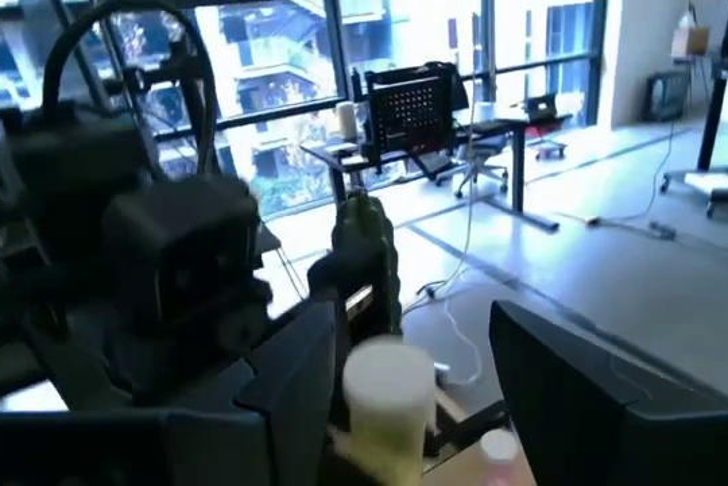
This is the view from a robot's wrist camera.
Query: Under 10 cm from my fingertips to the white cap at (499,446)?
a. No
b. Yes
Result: a
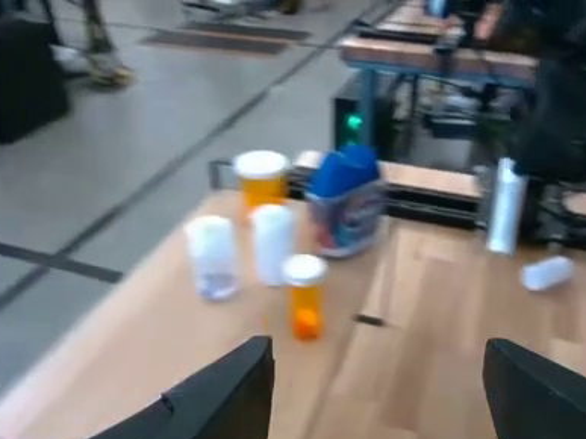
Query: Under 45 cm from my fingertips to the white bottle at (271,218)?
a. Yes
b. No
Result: a
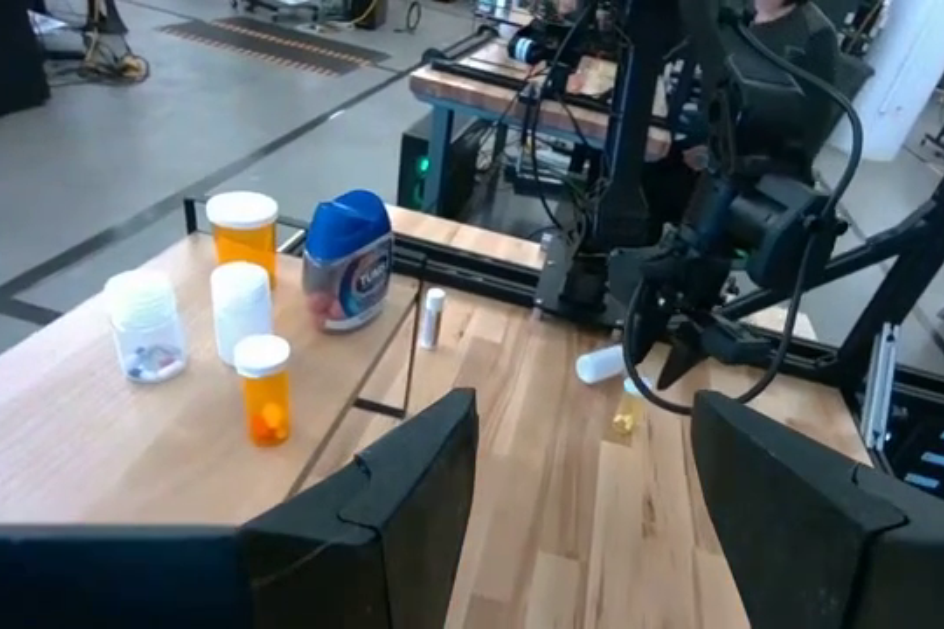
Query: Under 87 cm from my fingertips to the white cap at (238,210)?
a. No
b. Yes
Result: b
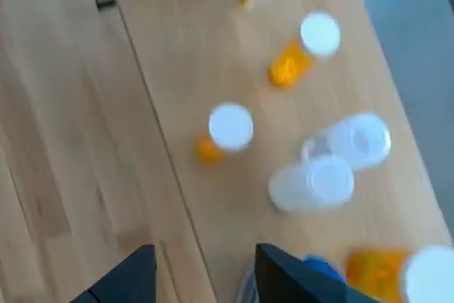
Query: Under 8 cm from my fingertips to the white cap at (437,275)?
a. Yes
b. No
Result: b
